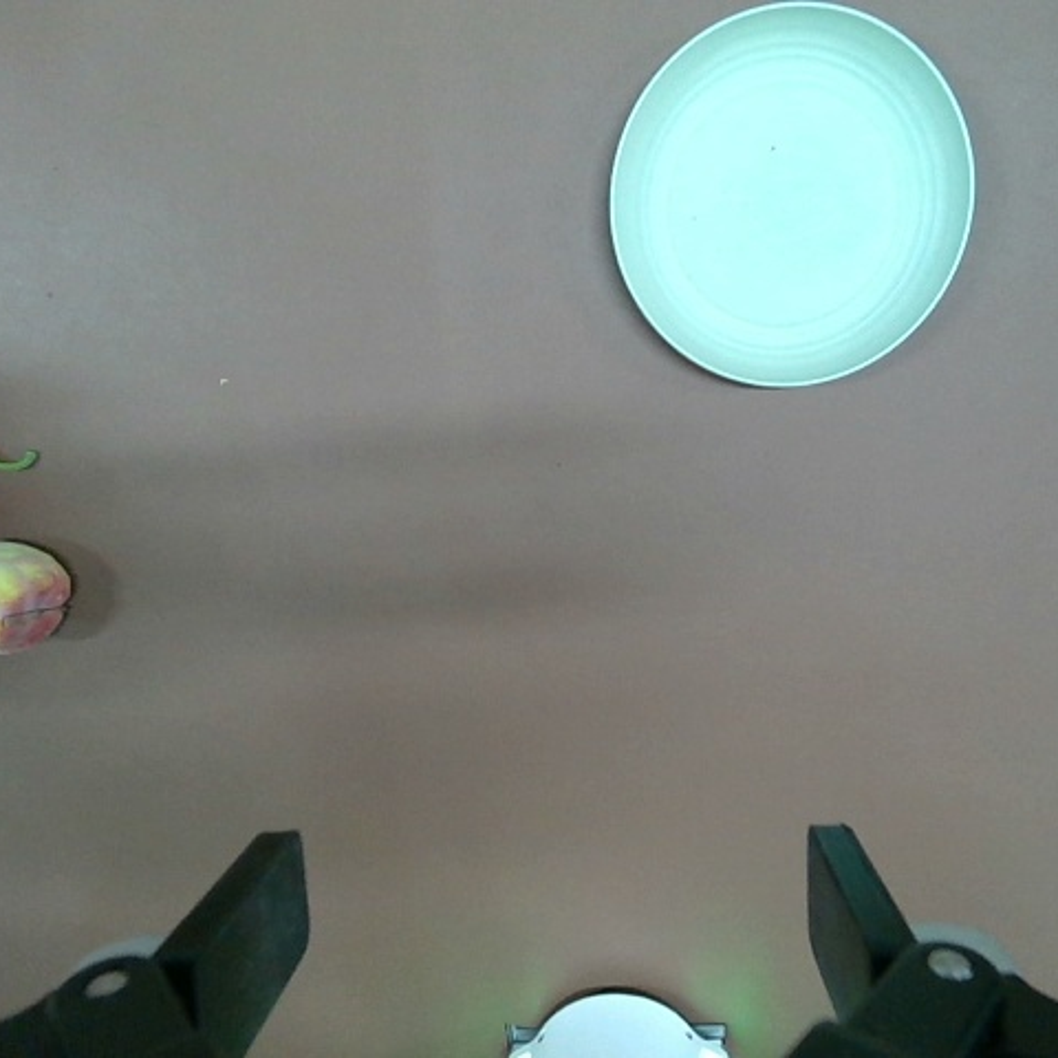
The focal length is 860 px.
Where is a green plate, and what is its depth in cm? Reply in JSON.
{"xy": [792, 195], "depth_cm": 54.3}
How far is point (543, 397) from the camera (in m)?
0.584
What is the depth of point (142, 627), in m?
0.635
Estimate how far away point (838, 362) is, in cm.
55.8
